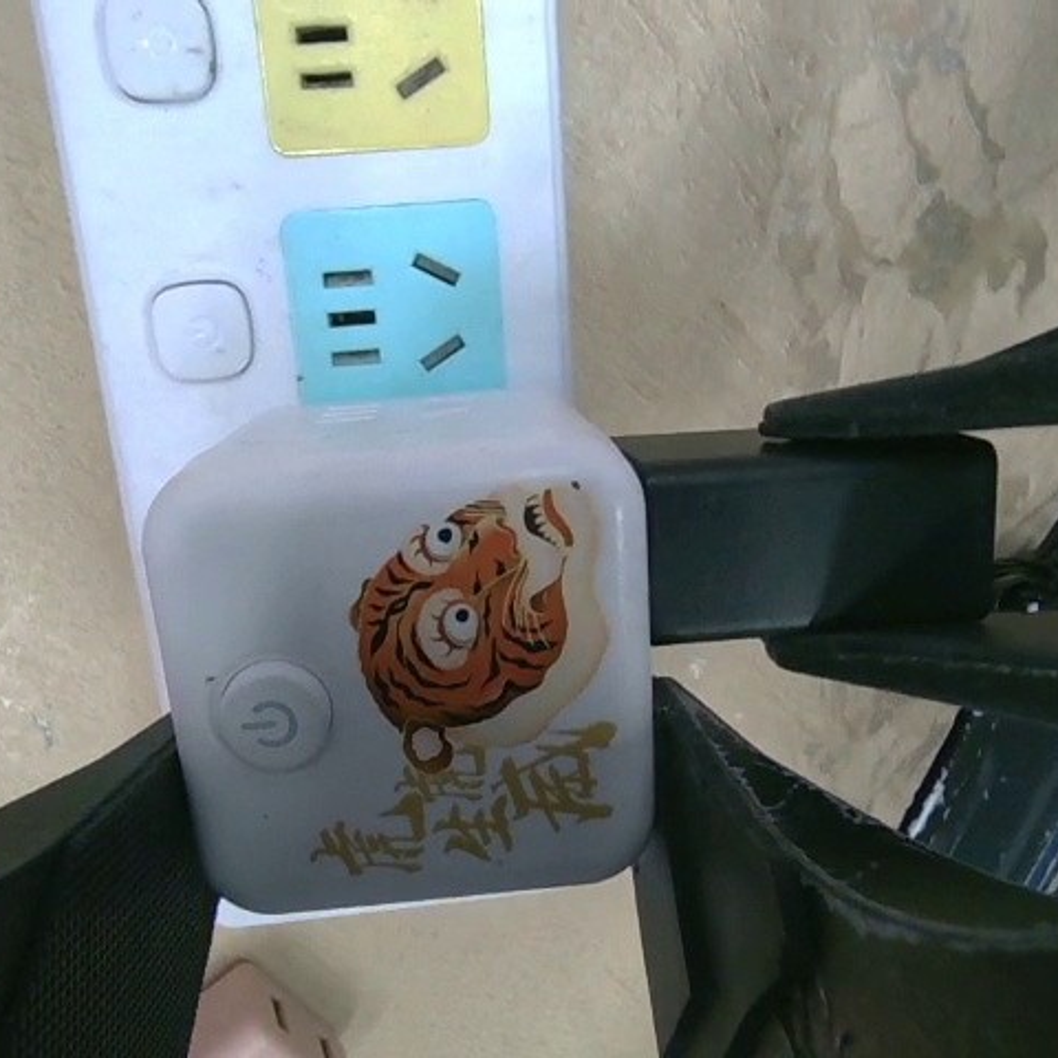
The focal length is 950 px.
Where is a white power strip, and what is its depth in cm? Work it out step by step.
Position in the image: (258, 115)
Edge pixels: (87, 295), (562, 211)
Apparent size = √((562 − 87)² + (295 − 211)²) = 482 px
Actual size ≈ 7.4 cm
Depth = focal length × actual size ÷ apparent size = 950 × 7.4 ÷ 482 = 14.6 cm
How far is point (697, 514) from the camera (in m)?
0.122
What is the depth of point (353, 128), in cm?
14.1
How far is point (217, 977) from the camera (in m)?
0.218
